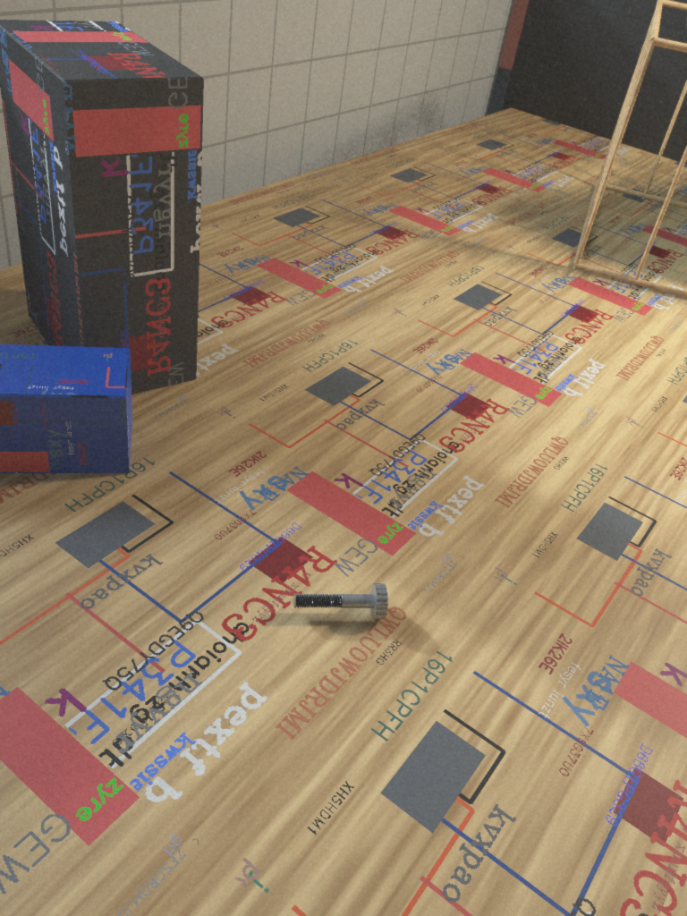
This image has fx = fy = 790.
Prompt: Identify whichever of the spot at [269, 352] and the spot at [122, 213] lies farther from the camera.
Response: Depth comparison of the spot at [269, 352] and the spot at [122, 213]: the farther is the spot at [269, 352].

Prompt: Identify whichever of the spot at [436, 363] and the bolt near [349, 600] lies farther from the camera.
Response: Depth comparison of the spot at [436, 363] and the bolt near [349, 600]: the farther is the spot at [436, 363].

Prompt: Identify whichever of the spot at [364, 808] and the box near [106, 190] lies farther from the camera.
Response: Depth comparison of the spot at [364, 808] and the box near [106, 190]: the farther is the box near [106, 190].

Prompt: Identify whichever of the spot at [37, 174] and the spot at [3, 171] lies farther from the camera.
Response: Depth comparison of the spot at [37, 174] and the spot at [3, 171]: the farther is the spot at [3, 171].

Prompt: Looking at this photo, what's the depth of the spot at [144, 52]? Report lengths in cm.
Response: From the viewpoint of this photo, the spot at [144, 52] is 36.5 cm away.

